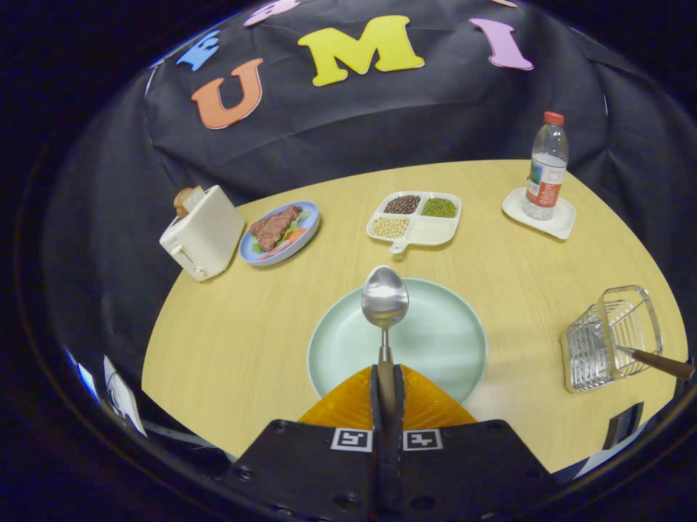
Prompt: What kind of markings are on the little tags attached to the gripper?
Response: They have black-and-white square patterns, like printed fiducial markers.

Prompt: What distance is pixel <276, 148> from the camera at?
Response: 69.1 centimeters.

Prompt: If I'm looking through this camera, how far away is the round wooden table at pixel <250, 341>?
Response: 31.7 centimeters.

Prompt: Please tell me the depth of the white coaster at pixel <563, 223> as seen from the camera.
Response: 27.1 centimeters.

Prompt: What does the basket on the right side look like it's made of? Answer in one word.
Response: Metal

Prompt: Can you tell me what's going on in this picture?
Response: A gripper holds a spoon above a pale green plate on a table set with various food and kitchen items, with colorful letters on a dark cloth behind.

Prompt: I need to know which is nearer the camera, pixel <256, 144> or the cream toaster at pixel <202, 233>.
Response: The cream toaster at pixel <202, 233>.

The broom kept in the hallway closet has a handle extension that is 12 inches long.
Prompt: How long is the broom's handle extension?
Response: 12 inches

